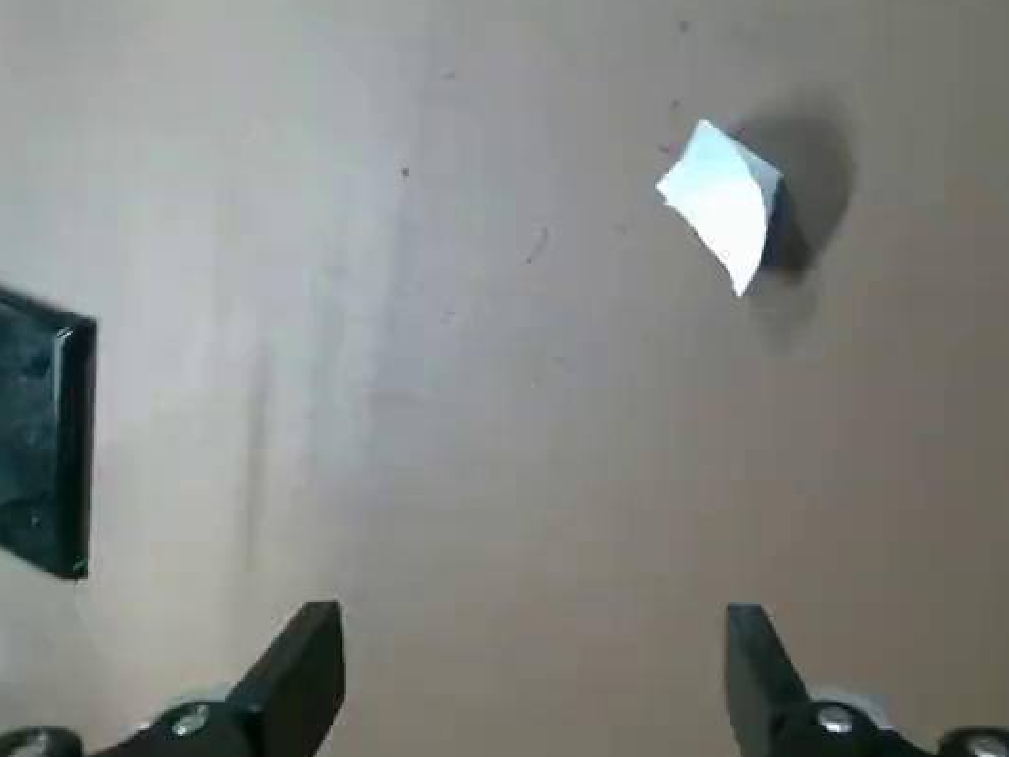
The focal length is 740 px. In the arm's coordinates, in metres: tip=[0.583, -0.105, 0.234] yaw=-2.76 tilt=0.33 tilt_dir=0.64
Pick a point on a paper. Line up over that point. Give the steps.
Paper: at (719, 184)
Where the gripper would land: (708, 383)
Gap right in the image ≈ 0.007 m
Gap up in the image ≈ 0.095 m
Image right, in the arm's axes = (cos(yaw), sin(yaw)) = (cos(-2.76), sin(-2.76)) = (-0.928, -0.372)
Image up, in the arm's axes = (-sin(yaw), cos(yaw)) = (0.372, -0.928)
Move = gap right * image right + gap up * image up = 0.007 * (-0.928, -0.372) + 0.095 * (0.372, -0.928) = (0.029, -0.091) m
New position = tip + move = (0.583, -0.105) + (0.029, -0.091) = (0.612, -0.196) m
Length of the move = sqrt(0.029^2 + (-0.091)^2) = 0.096 m
Already lined up (within 0.02 m)? 0.096 >= 0.02, so no
